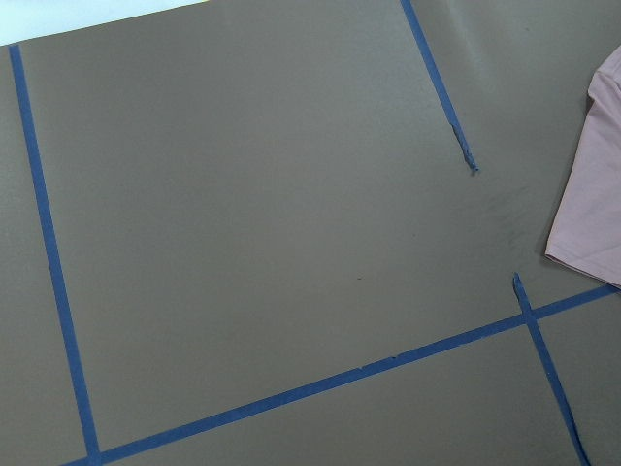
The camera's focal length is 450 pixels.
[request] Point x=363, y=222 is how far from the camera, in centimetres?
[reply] The camera is 43.3 centimetres from point x=363, y=222.
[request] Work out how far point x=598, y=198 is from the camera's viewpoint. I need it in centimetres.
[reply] 45.5 centimetres from the camera.
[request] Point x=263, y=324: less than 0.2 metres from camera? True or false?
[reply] false
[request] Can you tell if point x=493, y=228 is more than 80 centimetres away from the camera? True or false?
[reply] false
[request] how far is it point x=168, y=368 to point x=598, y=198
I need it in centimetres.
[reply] About 44.6 centimetres apart.
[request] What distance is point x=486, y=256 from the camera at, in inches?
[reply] That's 17.1 inches.
